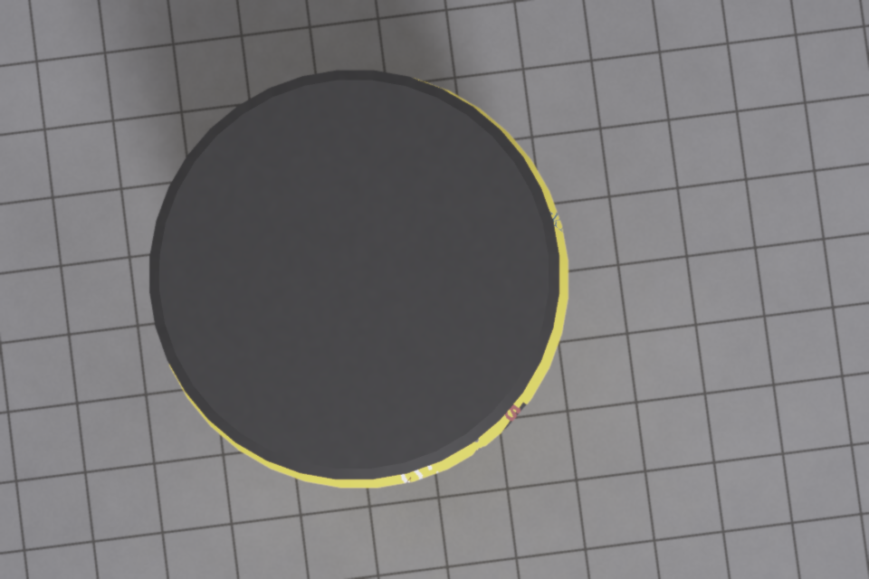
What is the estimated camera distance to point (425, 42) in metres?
0.371

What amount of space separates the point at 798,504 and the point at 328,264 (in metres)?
0.168

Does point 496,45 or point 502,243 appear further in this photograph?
point 496,45

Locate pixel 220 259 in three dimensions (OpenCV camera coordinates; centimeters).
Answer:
(-3.5, -0.5, 24.8)

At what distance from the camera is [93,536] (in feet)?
1.202

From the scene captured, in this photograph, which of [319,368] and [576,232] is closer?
[319,368]

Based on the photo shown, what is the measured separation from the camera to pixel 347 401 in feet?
0.811

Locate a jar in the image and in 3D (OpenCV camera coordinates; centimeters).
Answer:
(358, 278), at (-1.2, -0.2, 24.8)

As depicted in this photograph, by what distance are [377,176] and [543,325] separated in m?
0.036

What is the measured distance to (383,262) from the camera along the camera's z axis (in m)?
0.248

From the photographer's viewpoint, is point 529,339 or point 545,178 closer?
point 529,339

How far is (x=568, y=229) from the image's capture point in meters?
0.369

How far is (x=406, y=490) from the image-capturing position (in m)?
0.367

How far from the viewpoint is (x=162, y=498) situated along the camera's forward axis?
14.44 inches

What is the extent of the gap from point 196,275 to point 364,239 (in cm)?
2.8

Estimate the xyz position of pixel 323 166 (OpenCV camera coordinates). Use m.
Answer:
(-0.018, -0.020, 0.249)

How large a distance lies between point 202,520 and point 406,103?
0.154 m

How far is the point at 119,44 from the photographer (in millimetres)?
371
